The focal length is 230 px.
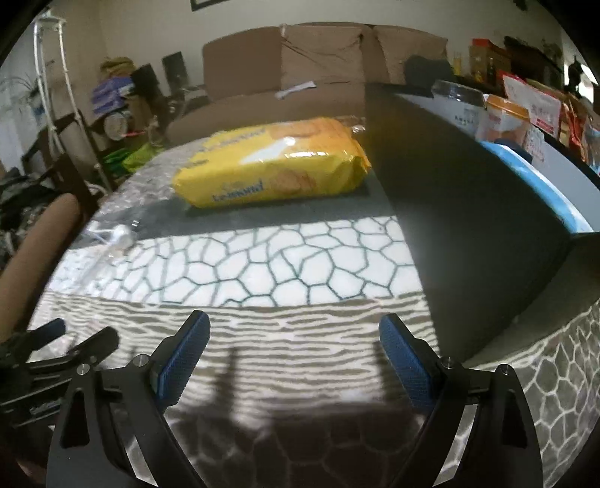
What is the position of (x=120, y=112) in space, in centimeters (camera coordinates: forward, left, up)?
(110.5, 127.5, 100.1)

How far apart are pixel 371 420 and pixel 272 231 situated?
15.8cm

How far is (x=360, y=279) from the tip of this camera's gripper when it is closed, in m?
0.049

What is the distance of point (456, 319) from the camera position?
0.316 ft

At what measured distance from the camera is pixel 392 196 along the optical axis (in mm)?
198

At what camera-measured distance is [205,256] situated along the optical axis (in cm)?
18.4

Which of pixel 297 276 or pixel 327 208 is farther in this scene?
pixel 327 208

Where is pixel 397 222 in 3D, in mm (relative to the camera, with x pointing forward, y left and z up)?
(184, -88, 23)

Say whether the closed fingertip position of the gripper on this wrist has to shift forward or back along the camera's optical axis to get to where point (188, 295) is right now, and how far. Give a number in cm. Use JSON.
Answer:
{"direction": "forward", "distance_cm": 2.7}

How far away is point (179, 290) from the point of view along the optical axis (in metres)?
0.161

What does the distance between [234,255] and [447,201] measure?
0.154m

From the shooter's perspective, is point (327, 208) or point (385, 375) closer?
point (385, 375)

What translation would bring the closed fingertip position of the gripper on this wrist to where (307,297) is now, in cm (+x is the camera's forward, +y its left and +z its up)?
(1.4, -0.7, 0.6)

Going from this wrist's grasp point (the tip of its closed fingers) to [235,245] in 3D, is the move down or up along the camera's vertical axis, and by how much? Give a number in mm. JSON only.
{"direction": "up", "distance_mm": 40}

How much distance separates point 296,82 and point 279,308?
1453 millimetres

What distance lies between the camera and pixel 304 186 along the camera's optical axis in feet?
0.732

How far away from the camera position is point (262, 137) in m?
0.244

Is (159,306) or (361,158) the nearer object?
(159,306)

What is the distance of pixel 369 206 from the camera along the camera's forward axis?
7.97 inches

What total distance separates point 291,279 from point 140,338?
4.75 inches

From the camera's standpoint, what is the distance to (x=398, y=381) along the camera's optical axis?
97mm

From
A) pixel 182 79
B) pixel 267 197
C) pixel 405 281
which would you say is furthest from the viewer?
pixel 182 79

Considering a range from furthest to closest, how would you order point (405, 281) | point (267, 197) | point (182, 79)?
point (182, 79), point (267, 197), point (405, 281)

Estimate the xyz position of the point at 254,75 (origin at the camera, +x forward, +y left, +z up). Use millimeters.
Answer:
(1171, 262, 1124)

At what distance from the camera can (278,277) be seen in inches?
6.21

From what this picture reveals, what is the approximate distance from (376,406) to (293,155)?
0.207 metres

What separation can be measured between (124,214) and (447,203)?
1.259 feet
